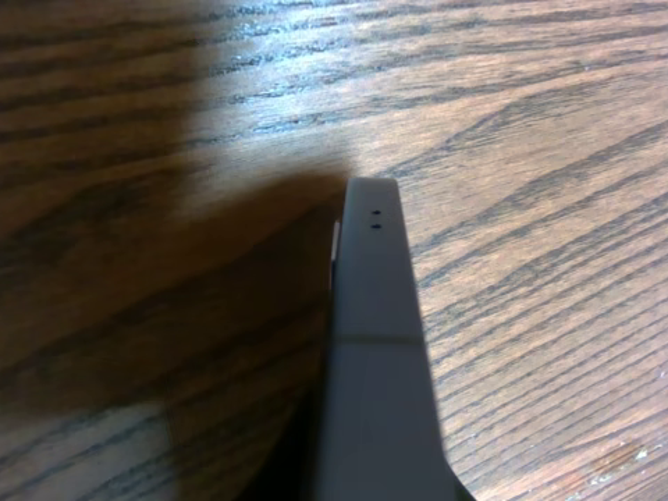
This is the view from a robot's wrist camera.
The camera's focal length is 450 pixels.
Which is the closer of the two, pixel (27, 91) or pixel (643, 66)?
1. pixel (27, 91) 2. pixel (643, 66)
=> 1.
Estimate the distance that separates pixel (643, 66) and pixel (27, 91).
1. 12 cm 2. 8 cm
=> 1.
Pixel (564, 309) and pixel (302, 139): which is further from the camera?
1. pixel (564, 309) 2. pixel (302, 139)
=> 1.
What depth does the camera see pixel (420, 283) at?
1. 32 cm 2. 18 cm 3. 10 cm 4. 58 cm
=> 3.
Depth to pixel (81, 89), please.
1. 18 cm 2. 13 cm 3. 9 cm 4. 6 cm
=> 4.
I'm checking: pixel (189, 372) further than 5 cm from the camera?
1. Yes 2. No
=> 1.
